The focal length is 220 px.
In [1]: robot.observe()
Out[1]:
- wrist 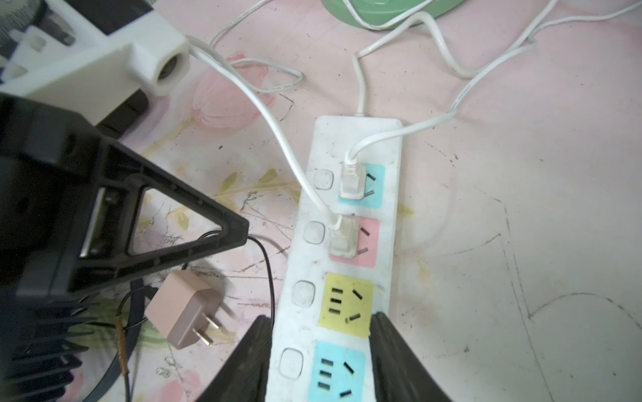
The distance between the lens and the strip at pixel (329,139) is 20.2 cm.
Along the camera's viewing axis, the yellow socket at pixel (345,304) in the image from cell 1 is 15.9 cm out.
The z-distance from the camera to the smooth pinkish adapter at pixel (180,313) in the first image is 18.1 cm.
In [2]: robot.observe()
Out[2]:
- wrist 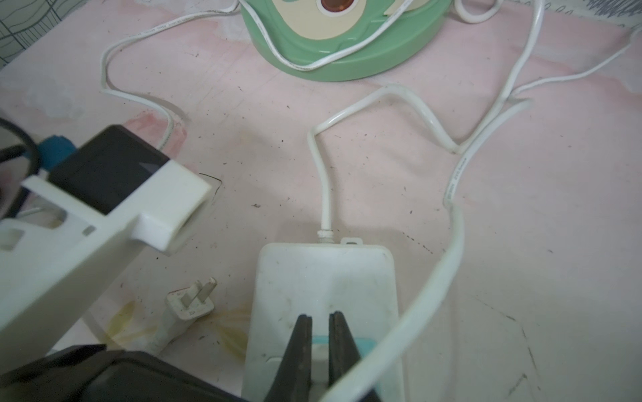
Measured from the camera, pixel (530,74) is 20.0 cm away.
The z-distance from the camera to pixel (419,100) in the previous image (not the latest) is 23.0 cm.
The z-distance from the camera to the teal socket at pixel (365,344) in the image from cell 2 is 11.4 cm.
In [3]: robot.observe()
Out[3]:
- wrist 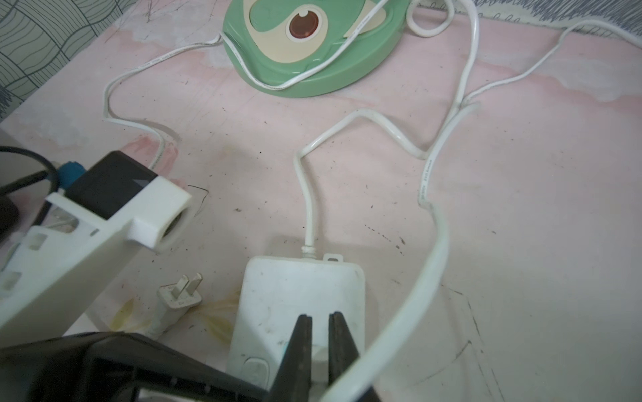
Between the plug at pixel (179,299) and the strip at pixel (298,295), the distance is 9.8 cm.
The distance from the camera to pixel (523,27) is 24.8 cm.
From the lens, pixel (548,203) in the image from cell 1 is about 18.4 cm away.
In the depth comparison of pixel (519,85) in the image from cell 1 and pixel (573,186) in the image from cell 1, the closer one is pixel (573,186) in the image from cell 1.
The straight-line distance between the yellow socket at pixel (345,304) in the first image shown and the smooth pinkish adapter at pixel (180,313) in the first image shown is 13.3 cm.
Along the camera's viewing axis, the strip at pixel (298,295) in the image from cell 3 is 13.8 cm out.
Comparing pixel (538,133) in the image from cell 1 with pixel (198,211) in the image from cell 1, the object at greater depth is pixel (538,133) in the image from cell 1.
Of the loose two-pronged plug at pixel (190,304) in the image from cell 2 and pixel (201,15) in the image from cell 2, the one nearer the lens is the loose two-pronged plug at pixel (190,304) in the image from cell 2.
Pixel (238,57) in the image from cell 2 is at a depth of 24.5 cm.
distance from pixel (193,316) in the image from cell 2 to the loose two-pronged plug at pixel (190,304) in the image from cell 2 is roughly 0.8 cm
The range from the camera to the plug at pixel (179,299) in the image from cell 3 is 16.9 cm.
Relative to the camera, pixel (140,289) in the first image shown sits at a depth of 21.7 cm.
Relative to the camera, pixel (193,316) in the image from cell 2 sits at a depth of 15.1 cm.
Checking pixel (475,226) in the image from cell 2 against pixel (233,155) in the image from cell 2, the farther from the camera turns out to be pixel (233,155) in the image from cell 2.
